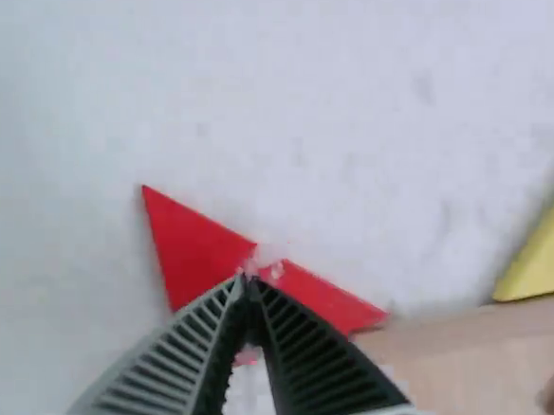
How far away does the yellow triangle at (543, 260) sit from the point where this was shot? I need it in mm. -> 142 mm
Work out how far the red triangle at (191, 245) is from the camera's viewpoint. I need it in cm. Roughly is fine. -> 14 cm
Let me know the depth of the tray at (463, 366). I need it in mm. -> 143 mm
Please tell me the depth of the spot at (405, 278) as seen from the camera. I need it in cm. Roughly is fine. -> 15 cm
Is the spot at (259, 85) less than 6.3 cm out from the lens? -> no
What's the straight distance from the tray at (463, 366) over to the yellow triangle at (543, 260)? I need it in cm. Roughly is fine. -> 4 cm
